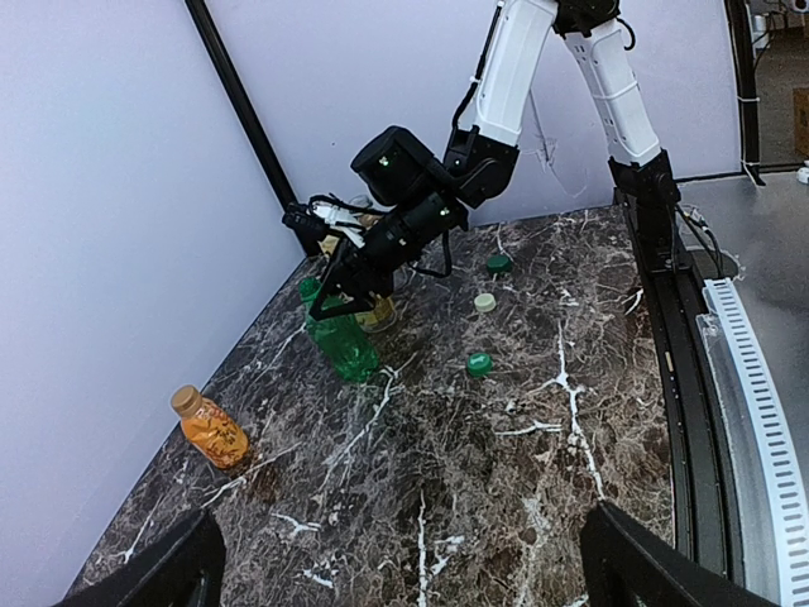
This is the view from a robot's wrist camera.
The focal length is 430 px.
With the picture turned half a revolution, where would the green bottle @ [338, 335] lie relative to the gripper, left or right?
right
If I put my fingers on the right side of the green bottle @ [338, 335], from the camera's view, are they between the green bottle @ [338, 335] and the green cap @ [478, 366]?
yes
